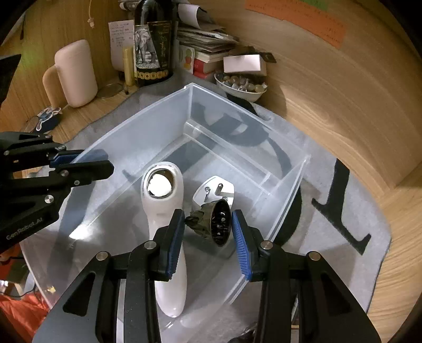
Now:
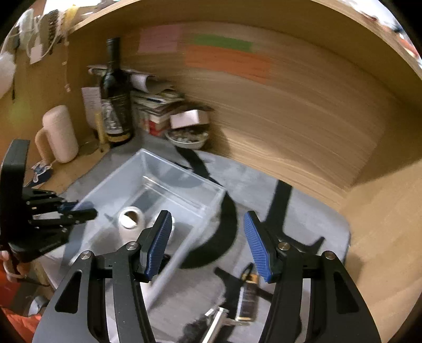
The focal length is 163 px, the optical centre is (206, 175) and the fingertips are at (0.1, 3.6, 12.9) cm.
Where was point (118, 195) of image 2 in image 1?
[145, 145]
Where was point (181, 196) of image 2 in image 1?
[238, 156]
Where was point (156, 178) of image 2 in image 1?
[203, 127]
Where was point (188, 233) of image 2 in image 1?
[243, 208]
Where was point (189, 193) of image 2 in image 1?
[246, 153]
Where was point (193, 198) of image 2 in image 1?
[254, 161]
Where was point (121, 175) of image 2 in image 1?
[155, 116]
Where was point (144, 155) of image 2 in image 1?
[193, 91]
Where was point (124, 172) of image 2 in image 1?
[159, 112]
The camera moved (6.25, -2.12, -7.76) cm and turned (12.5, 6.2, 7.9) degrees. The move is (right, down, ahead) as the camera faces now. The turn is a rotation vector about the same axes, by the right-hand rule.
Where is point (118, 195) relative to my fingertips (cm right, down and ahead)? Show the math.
Same point in image 1: (145, 145)
Lens distortion: too large to triangulate
Depth ≈ 25.3 cm
Right of the camera ≈ -15.4 cm
Down from the camera ≈ 3.4 cm
From the fingertips = (right, down, depth) - fingertips = (-15.4, 3.4, 25.3) - (0.1, 3.6, 12.9) = (-15.5, -0.2, 12.4) cm
Would closing now pinch that exact spot? no
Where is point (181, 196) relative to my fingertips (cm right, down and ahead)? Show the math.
Same point in image 1: (238, 156)
Lens distortion: small
Corrected for the turn = (238, 156) rotated by (-12.5, -6.2, -7.9) degrees = (219, 189)
Disparity in x = 219 - 181 = 38 px
Pixels from centre = 219 - 206 = 13 px
Depth = (focal length × move right - pixels from centre × move ahead) / disparity = (163 × 6.25 - 13 × (-7.76)) / 38 = (1018.75 - (-100.88)) / 38 = 1119.63 / 38 = 29.5 cm
Right of the camera = (x - centre x) × depth / focal length = (181 - 206) × 29.5 / 163 = -4.5 cm
Down from the camera = (y - centre y) × depth / focal length = (196 - 175) × 29.5 / 163 = 3.8 cm
From the fingertips = (right, down, depth) - fingertips = (-4.5, 3.8, 29.5) - (0.1, 3.6, 12.9) = (-4.6, 0.2, 16.6) cm
Would closing now pinch that exact spot? no
